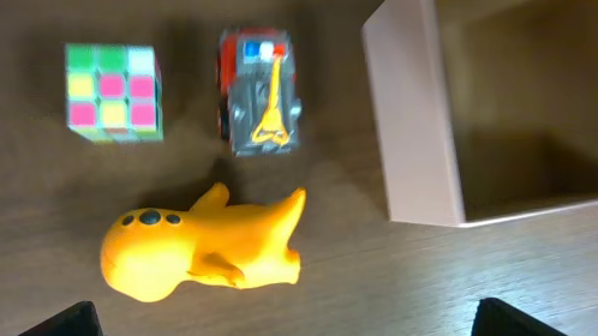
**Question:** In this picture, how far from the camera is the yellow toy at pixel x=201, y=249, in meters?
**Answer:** 0.259 meters

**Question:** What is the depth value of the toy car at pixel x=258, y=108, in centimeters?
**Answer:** 26.9 centimeters

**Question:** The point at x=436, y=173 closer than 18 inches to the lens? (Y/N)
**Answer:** Y

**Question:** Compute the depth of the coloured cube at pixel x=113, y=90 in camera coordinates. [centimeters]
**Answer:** 26.4 centimeters

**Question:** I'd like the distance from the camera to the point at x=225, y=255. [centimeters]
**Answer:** 26.2 centimeters

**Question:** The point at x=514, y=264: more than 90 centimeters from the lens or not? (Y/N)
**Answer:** N

